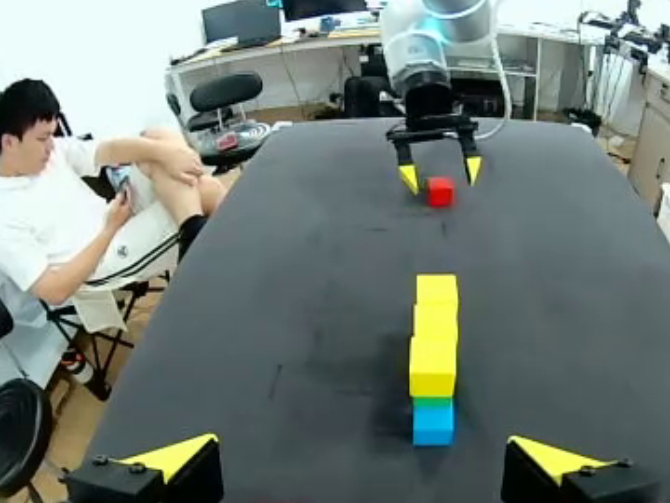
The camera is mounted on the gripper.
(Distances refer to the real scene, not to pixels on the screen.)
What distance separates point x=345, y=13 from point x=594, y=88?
186.2 cm.

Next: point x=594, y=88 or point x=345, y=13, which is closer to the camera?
Point x=594, y=88.

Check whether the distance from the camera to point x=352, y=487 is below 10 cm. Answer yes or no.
No.

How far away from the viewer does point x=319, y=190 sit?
60.2 cm.

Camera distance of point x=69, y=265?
100.0 cm.

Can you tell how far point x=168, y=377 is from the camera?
36.8 cm.

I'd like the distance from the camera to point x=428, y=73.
48.8 cm.

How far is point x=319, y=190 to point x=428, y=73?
24.1 cm.

